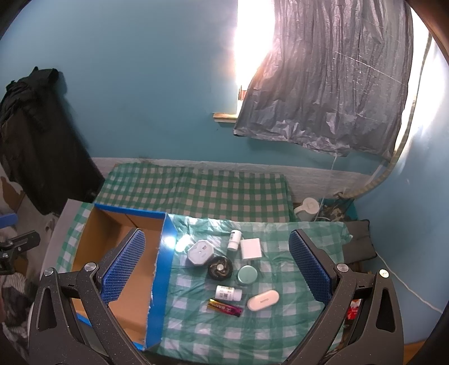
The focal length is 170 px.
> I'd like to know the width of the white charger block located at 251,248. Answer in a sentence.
The real-world width of the white charger block located at 251,248 is close to 0.050 metres.
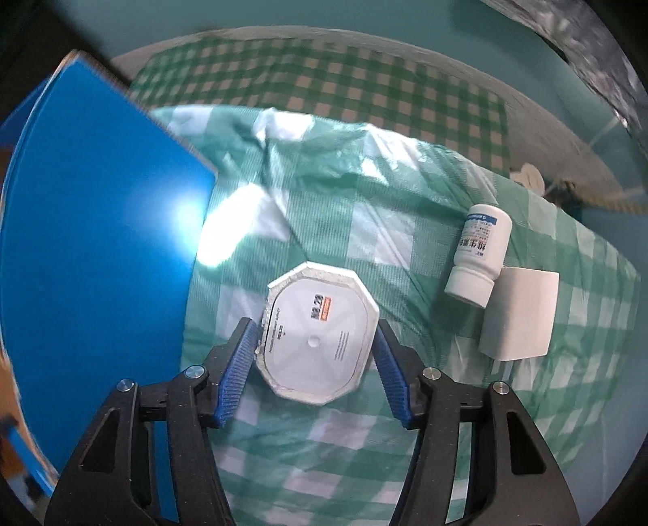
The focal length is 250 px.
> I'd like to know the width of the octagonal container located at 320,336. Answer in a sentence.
The real-world width of the octagonal container located at 320,336 is close to 0.052 metres.
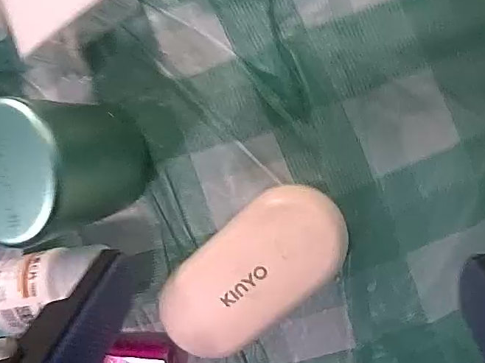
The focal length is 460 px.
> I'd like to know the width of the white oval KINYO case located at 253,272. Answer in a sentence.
The real-world width of the white oval KINYO case located at 253,272 is close to 0.036 metres.
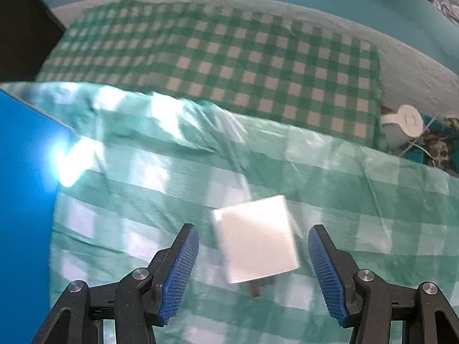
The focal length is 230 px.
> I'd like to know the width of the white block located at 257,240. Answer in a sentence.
The real-world width of the white block located at 257,240 is close to 0.048 metres.
